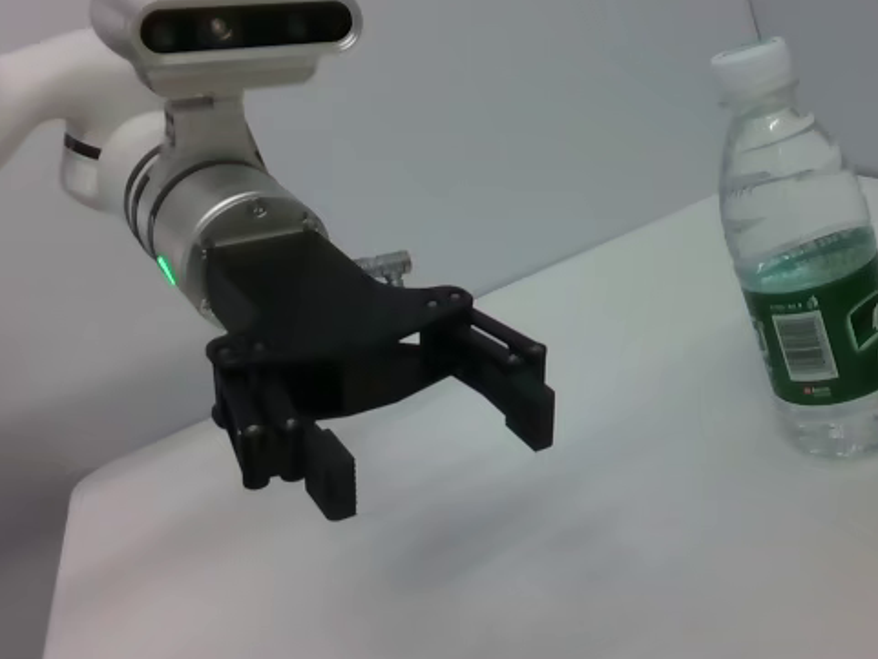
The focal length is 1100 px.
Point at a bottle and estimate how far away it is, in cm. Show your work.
Location: (815, 283)
Edge pixels: (750, 46), (858, 456)
Apparent span = sqrt((858 - 750)^2 + (456 - 46)^2) = 424 px
Actual span: about 17.9 cm
Depth = focal length * actual span / apparent span = 1100 * 17.9 / 424 = 46.4 cm
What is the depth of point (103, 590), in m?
0.593
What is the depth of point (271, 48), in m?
0.366
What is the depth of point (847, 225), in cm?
44.9
